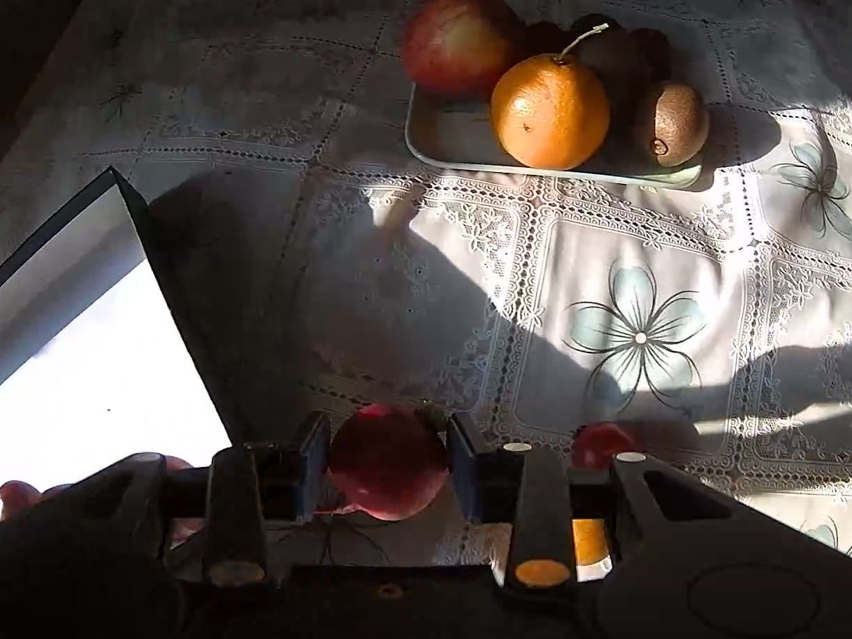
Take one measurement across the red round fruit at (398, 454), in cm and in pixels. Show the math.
Actual size ~ 3.0 cm
Edge pixels: (337, 491), (436, 432)
Size in the image = sqrt((436 - 337)**2 + (491 - 432)**2) = 115 px
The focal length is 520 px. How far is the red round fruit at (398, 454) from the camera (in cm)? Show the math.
Distance from the camera = focal length * actual size / size in the image = 520 * 3.0 / 115 = 13.6 cm
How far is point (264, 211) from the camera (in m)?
0.28
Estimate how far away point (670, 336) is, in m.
0.23
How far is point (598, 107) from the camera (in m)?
0.25
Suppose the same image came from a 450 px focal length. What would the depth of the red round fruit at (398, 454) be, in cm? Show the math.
Distance from the camera = focal length * actual size / size in the image = 450 * 3.0 / 115 = 11.7 cm
